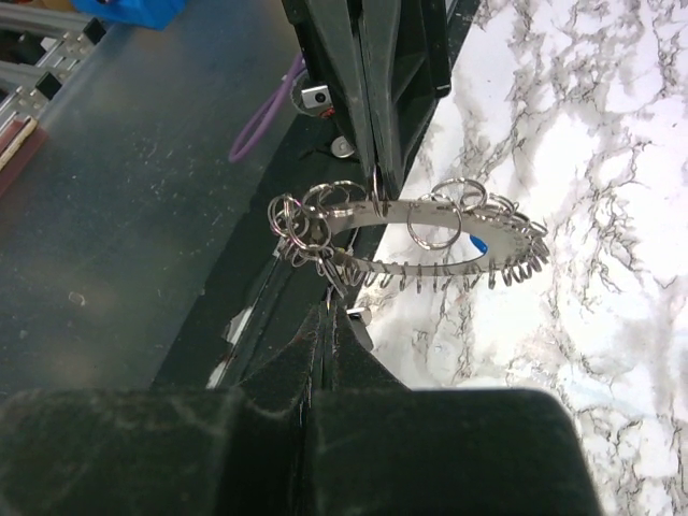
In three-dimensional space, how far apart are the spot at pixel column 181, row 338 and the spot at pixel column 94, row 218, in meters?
Close to 0.205 m.
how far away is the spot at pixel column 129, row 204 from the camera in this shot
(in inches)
About 19.6 in from the camera.
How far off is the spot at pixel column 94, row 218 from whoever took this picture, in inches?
Around 19.6 in.
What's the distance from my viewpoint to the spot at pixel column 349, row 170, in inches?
Maybe 18.3 in.
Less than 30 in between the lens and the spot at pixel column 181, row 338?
yes
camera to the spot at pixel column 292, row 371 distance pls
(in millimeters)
90 mm.
